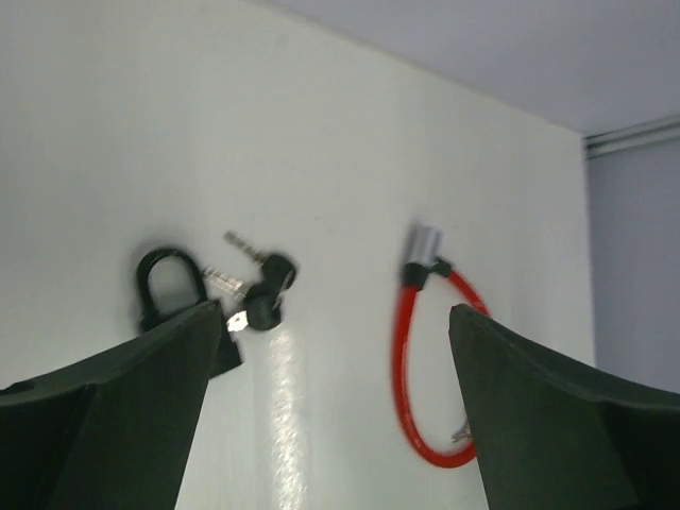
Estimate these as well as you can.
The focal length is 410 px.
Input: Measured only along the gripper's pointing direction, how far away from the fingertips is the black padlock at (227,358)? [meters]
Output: 0.042
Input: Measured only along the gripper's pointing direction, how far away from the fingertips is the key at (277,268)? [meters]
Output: 0.115
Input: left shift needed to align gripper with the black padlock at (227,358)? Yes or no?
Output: Yes
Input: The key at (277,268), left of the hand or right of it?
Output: left
